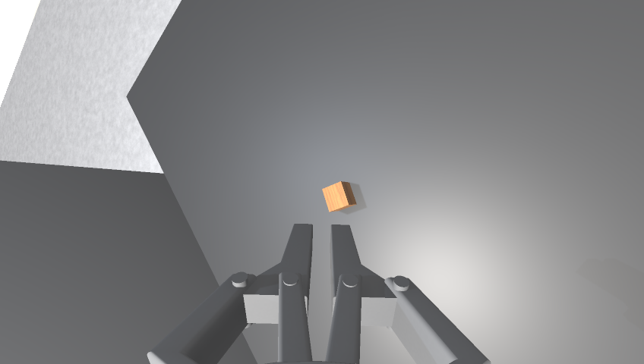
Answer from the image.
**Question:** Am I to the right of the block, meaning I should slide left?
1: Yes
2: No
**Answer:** 2

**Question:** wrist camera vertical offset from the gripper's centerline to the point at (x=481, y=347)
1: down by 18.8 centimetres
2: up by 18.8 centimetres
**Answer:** 1

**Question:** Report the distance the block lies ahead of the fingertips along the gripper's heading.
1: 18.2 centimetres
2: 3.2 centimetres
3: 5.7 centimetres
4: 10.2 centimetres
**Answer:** 1

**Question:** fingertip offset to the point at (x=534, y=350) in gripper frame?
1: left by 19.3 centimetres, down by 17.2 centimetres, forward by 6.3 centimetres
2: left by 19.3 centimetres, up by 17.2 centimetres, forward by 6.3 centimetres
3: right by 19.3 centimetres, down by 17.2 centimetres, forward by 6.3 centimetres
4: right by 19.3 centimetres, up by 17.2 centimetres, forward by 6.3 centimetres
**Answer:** 3

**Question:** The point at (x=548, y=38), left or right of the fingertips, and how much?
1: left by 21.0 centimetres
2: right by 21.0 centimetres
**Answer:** 2

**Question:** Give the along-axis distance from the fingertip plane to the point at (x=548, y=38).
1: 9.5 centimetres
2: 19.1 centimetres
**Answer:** 2

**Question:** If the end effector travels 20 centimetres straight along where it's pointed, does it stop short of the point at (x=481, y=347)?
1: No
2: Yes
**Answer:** 1

